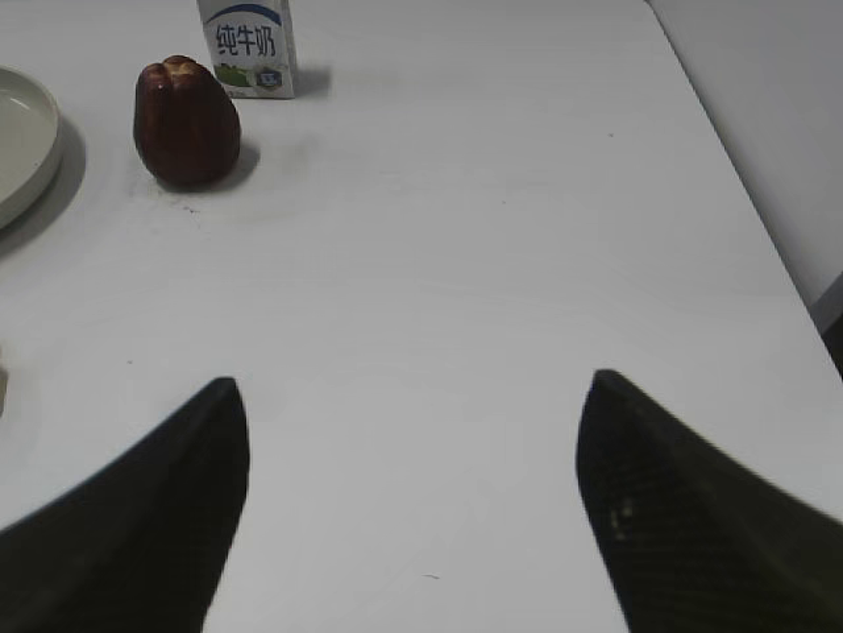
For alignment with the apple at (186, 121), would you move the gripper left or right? left
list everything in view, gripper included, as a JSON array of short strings ["milk carton", "dark red apple-like fruit", "round pale dish", "small tan object at left edge", "white tabletop", "two dark gripper fingers"]
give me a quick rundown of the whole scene A mostly empty white table seen from above, with two dark, blurry gripper fingers reaching in from the bottom. A dark red fruit and a milk carton sit near the top left, with part of a round pale dish at the left edge. The middle and right of the table are clear apart from a few small marks.
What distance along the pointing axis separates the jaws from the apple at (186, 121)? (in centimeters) about 34.4 centimetres
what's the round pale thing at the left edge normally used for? It looks like a shallow dish or plate, normally used for holding or serving food.
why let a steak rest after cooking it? Resting helps the meat hold on to more of its juices when you cut it.
